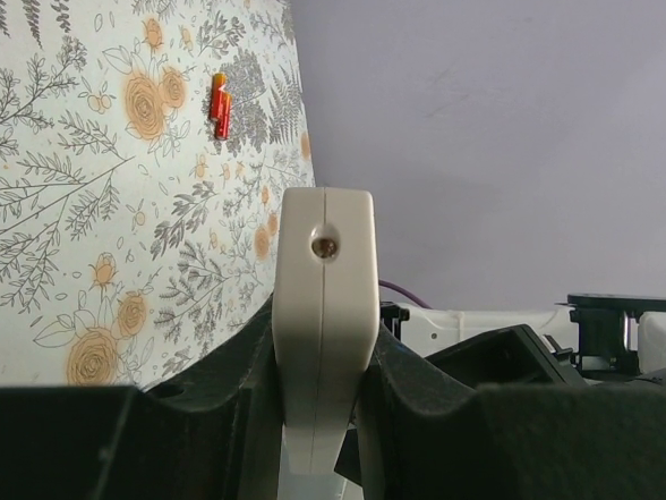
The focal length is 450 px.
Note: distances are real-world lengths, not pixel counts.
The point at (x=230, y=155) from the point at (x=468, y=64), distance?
388 mm
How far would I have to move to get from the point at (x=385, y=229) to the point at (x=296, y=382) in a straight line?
670 mm
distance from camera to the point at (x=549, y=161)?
657 mm
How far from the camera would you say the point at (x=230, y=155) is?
425 mm
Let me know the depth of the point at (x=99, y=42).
262 mm
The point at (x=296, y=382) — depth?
100 mm
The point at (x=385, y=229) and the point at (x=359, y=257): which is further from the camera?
the point at (x=385, y=229)
